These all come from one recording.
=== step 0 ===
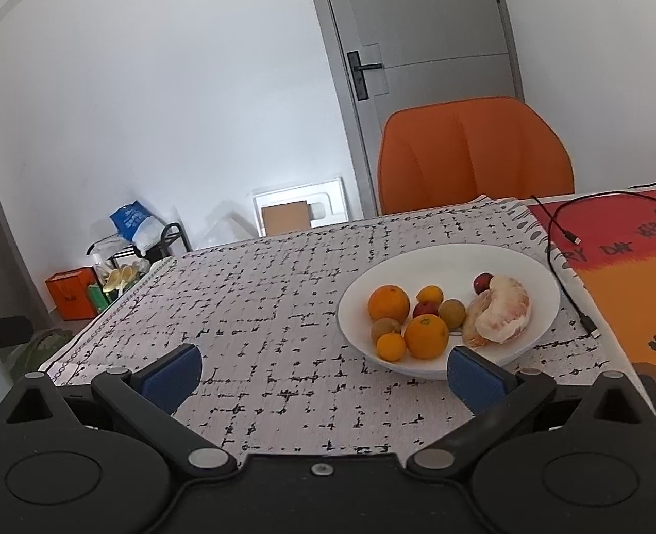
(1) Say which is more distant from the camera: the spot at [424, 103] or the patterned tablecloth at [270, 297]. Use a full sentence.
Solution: Seen from the camera, of the spot at [424, 103] and the patterned tablecloth at [270, 297] the further one is the spot at [424, 103].
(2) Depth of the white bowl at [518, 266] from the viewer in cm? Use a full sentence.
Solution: The distance from the camera to the white bowl at [518, 266] is 35.7 cm.
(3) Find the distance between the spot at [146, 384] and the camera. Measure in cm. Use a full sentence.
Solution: From the lens, the spot at [146, 384] is about 9.1 cm away.
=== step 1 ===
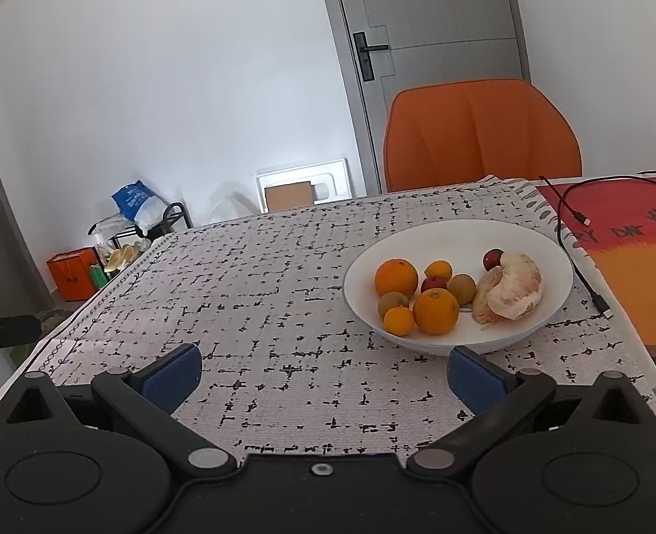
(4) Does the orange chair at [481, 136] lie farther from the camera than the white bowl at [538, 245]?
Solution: Yes.
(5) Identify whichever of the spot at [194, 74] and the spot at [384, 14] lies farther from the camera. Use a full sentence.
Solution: Between the spot at [194, 74] and the spot at [384, 14], the one lying at greater depth is the spot at [194, 74].
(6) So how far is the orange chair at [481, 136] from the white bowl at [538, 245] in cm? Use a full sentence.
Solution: The real-world distance between the orange chair at [481, 136] and the white bowl at [538, 245] is approximately 58.5 cm.
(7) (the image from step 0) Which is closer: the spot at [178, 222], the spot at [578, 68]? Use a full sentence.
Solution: Out of the spot at [178, 222] and the spot at [578, 68], closest to the camera is the spot at [578, 68].
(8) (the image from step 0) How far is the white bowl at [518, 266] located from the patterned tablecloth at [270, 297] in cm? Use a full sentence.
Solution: The direct distance between the white bowl at [518, 266] and the patterned tablecloth at [270, 297] works out to 29.1 cm.
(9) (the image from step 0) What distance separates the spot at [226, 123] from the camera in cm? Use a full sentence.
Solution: The image puts the spot at [226, 123] at a depth of 178.6 cm.
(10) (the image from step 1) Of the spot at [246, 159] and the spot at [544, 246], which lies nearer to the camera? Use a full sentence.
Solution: Of the two, the spot at [246, 159] and the spot at [544, 246], the one nearest the camera is the spot at [544, 246].
